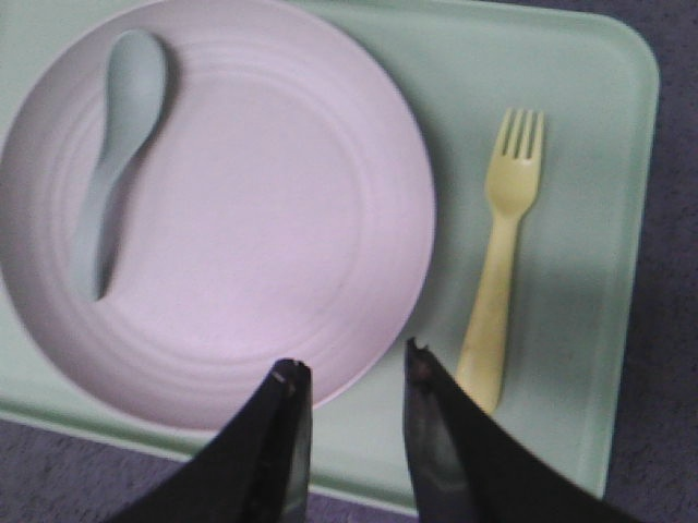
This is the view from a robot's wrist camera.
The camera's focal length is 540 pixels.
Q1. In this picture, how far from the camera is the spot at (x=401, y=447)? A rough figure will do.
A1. The camera's distance to the spot at (x=401, y=447) comes out to 272 mm.

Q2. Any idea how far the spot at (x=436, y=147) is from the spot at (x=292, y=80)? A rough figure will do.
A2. The vector from the spot at (x=436, y=147) to the spot at (x=292, y=80) has a length of 86 mm.

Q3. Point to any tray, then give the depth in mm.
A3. (x=567, y=131), 276 mm

